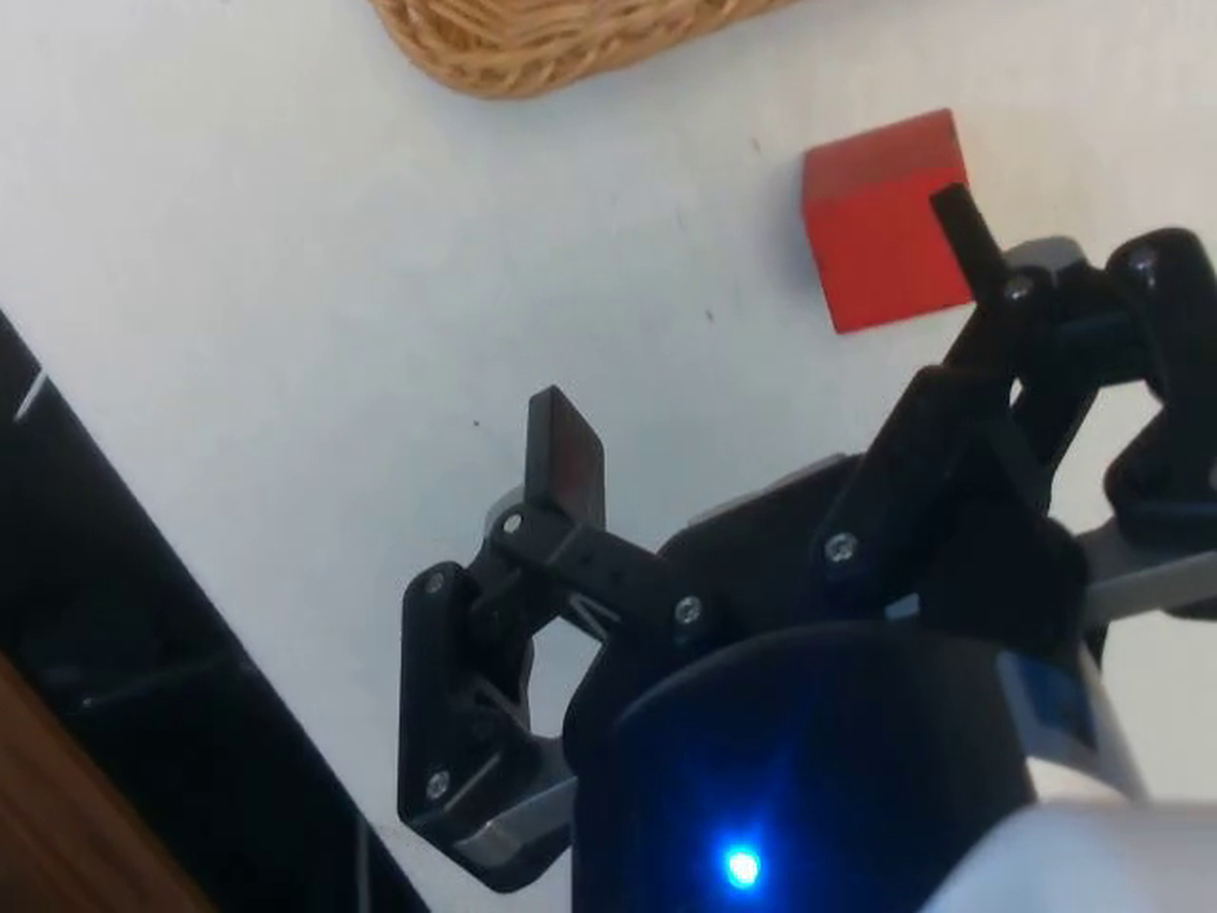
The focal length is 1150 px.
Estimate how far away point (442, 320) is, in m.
0.463
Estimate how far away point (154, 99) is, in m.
0.428
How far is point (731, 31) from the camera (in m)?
0.380
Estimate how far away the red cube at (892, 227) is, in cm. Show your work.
Real size ≈ 6.4 cm
Opposite edges: (869, 132), (914, 315)
Size in pixels = √((914 - 869)² + (315 - 132)²) = 188 px
Distance = focal length × real size / size in pixels = 1150 × 6.4 / 188 = 39.1 cm
